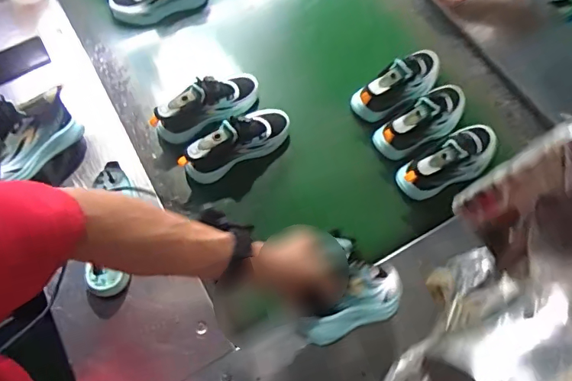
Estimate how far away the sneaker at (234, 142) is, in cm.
85.1
